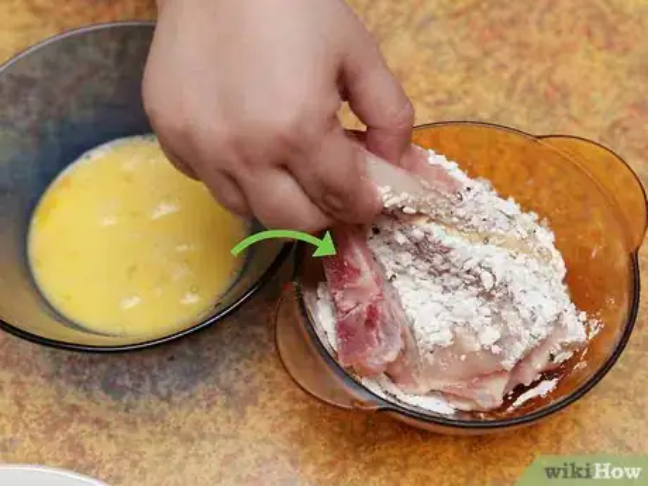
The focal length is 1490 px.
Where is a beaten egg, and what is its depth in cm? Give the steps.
Location: (133, 243)
Edge pixels: (34, 214), (237, 271)
Apparent span = √((237 - 34)² + (271 - 214)²) = 211 px
Physical span ≈ 11.8 cm
Depth = focal length · physical span / apparent span = 1490 · 11.8 / 211 = 83.3 cm
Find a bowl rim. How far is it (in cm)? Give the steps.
Location: (485, 423)
Edge pixels: (330, 366), (640, 285)
Apparent span = √((640 - 330)² + (366 - 285)²) = 320 px
Physical span ≈ 15.5 cm
Depth = focal length · physical span / apparent span = 1490 · 15.5 / 320 = 72.2 cm
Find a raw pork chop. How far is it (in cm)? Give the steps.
Location: (400, 330)
Edge pixels: (335, 228), (547, 369)
Apparent span = √((547 - 335)² + (369 - 228)²) = 255 px
Physical span ≈ 12.5 cm
Depth = focal length · physical span / apparent span = 1490 · 12.5 / 255 = 73.0 cm
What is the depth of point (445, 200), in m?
0.74
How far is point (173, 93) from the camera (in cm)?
67.9
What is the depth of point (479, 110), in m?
0.88
